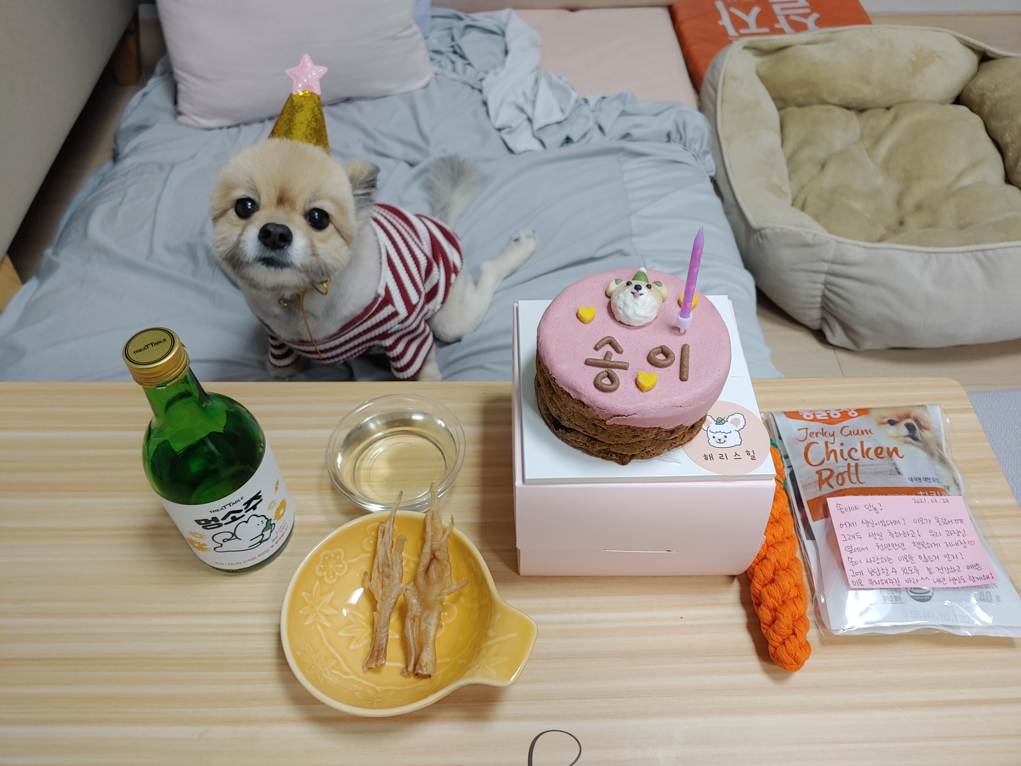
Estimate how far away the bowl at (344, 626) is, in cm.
47.2
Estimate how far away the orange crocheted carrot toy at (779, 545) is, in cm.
52.2
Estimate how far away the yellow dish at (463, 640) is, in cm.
47.2
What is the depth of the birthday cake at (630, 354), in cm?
43.8
